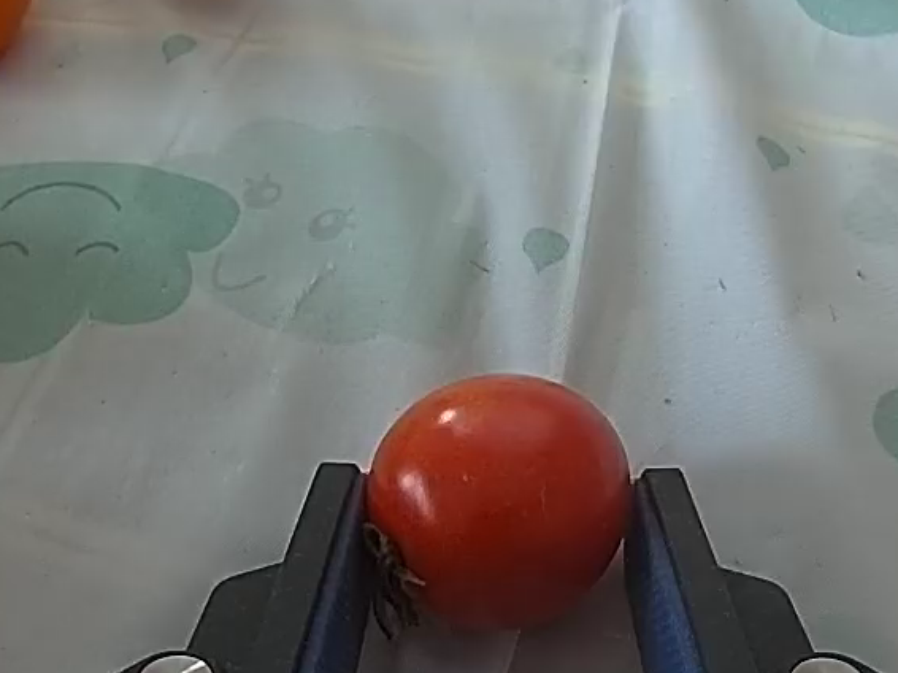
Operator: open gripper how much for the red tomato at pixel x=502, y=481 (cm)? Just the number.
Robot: 2.9
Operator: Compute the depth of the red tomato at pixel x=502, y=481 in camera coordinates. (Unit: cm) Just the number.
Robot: 10.6
